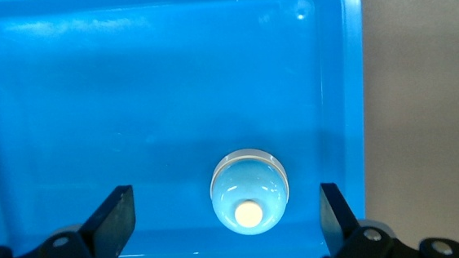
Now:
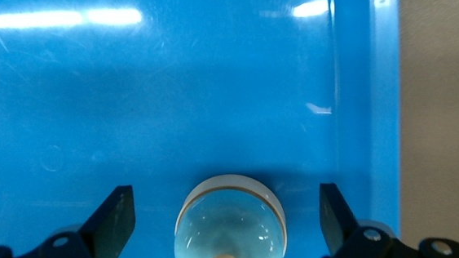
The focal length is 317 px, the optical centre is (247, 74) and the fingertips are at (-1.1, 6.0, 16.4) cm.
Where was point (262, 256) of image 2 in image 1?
[273, 204]
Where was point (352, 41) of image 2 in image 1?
[331, 46]
